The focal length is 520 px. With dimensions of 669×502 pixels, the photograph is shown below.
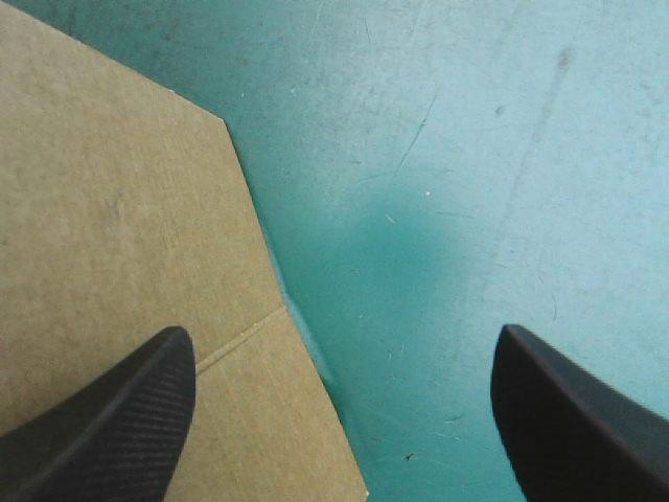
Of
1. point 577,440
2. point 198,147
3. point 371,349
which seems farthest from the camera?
point 371,349

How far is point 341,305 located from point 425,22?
148 millimetres

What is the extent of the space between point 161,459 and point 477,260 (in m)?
0.191

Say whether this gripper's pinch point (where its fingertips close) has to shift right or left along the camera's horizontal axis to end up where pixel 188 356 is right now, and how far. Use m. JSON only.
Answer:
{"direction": "left", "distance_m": 0.034}

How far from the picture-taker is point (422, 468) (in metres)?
0.271

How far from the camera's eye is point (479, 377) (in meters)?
0.264

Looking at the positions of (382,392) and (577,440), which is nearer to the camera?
(577,440)

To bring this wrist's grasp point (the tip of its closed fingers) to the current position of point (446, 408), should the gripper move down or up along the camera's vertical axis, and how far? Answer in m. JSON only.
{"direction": "down", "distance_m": 0.061}

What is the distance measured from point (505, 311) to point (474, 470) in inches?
3.33

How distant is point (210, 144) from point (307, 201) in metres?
0.058

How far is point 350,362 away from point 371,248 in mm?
61

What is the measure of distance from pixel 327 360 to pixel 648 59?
213 millimetres

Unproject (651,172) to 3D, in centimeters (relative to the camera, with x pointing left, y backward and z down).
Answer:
(-15.0, -24.6, -2.6)

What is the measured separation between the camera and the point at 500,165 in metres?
0.254

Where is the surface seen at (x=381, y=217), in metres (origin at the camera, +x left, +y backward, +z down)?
(-0.024, -0.264, -0.005)

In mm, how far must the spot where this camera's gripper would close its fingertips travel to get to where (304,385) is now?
133

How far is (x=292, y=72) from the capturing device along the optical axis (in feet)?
0.862

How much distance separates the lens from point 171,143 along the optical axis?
194 millimetres

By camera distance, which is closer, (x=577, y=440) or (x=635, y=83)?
(x=577, y=440)

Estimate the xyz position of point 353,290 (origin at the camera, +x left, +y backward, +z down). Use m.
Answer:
(-0.011, -0.268, 0.033)

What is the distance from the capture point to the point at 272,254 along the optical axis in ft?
0.890

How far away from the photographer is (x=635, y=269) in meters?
0.251

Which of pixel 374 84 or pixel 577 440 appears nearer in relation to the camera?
pixel 577 440

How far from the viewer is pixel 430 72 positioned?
0.255 m

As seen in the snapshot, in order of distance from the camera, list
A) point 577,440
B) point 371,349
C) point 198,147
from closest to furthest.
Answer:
point 577,440
point 198,147
point 371,349

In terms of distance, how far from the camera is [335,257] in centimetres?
26.8

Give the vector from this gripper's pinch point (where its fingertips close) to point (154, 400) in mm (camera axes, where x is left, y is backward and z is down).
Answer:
(35, 24, 1)
